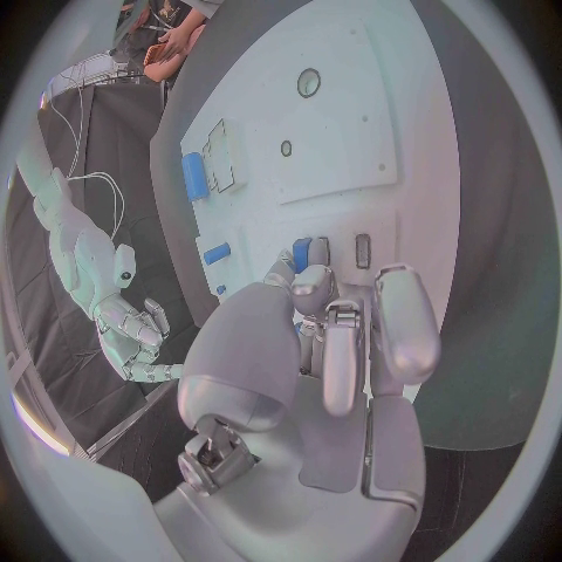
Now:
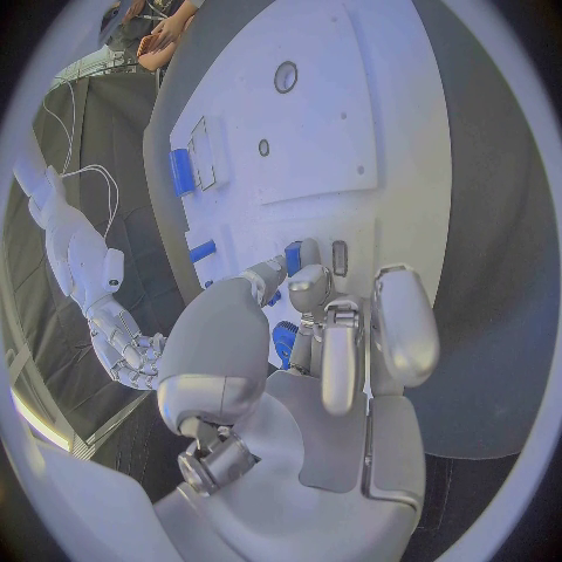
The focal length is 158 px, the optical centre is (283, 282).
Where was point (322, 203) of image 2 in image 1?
[344, 200]
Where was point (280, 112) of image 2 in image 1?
[302, 115]
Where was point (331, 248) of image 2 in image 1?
[355, 242]
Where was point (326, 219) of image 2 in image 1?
[348, 214]
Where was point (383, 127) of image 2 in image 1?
[399, 128]
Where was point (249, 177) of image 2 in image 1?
[269, 177]
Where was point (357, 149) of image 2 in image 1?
[378, 148]
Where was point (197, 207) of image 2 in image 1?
[210, 211]
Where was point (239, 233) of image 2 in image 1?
[256, 234]
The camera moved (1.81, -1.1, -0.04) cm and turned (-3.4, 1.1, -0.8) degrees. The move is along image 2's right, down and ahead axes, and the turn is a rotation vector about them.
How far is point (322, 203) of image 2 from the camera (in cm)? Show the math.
Same point in image 1: (344, 200)
Lens distortion: too large to triangulate
Estimated depth ≈ 11.7 cm
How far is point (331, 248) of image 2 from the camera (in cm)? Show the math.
Same point in image 1: (355, 242)
Lens distortion: too large to triangulate
Estimated depth ≈ 11.9 cm
